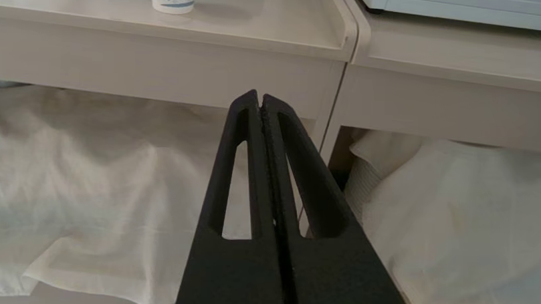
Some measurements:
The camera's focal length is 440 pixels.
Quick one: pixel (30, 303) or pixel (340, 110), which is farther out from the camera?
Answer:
Pixel (30, 303)
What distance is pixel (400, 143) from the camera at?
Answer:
30.8 inches
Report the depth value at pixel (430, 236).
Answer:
33.0 inches
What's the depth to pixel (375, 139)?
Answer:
32.0 inches
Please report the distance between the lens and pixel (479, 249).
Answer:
33.3 inches
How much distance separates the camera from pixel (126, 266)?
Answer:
30.7 inches
